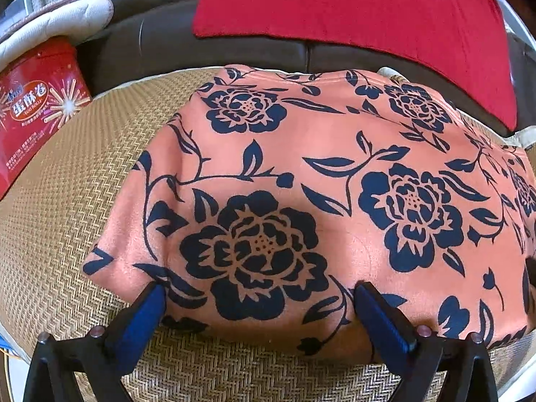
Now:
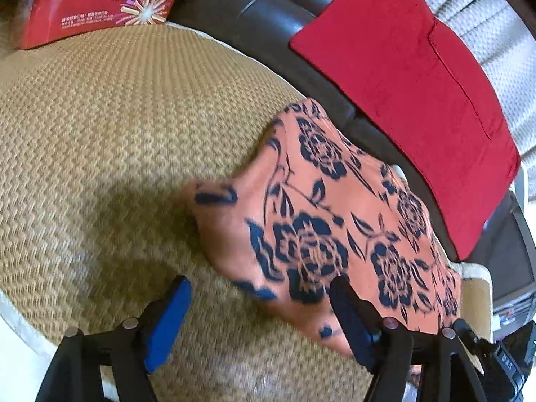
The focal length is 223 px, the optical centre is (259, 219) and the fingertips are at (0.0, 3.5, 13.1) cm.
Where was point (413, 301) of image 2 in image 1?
[468, 230]
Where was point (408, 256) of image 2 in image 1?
[433, 165]
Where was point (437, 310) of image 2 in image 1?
[509, 220]
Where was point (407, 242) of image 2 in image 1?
[426, 145]
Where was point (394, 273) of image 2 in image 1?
[414, 206]
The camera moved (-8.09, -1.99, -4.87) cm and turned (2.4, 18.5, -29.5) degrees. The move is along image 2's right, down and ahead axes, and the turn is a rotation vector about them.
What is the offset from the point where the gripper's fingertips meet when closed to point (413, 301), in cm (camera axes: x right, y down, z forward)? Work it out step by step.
Same point in image 1: (468, 230)
Lens distortion: too large to triangulate
Estimated depth ≈ 17.5 cm
Right of the camera ≈ 15.7 cm
Down from the camera ≈ 8.3 cm
Offset = (right, down, depth) - fingertips = (15.7, 8.3, 17.5) - (0.0, 3.5, 13.1) = (15.7, 4.8, 4.4) cm
Would the fingertips close on that exact spot? no
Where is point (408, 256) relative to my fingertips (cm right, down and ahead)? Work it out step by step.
Same point in image 1: (433, 165)
Lens distortion: large, but it mostly cancels out here
Without the rotation = (433, 165) rotated by (-2.4, -18.5, 29.5) degrees = (341, 243)
Parallax in x = 341 - 408 = -67 px
Pixels from centre = 341 - 259 = 82 px
Depth = (focal length · move right - pixels from centre · move ahead) / parallax = (223 · (-8.09) - 82 · (-4.87)) / (-67) = (-1804.07 - (-399.34)) / (-67) = -1404.73 / (-67) = 21.0 cm
Right of the camera ≈ 17.0 cm
Down from the camera ≈ 4.1 cm
Offset = (right, down, depth) - fingertips = (17.0, 4.1, 21.0) - (0.0, 3.5, 13.1) = (17.0, 0.6, 7.9) cm
Would the fingertips close on that exact spot? no
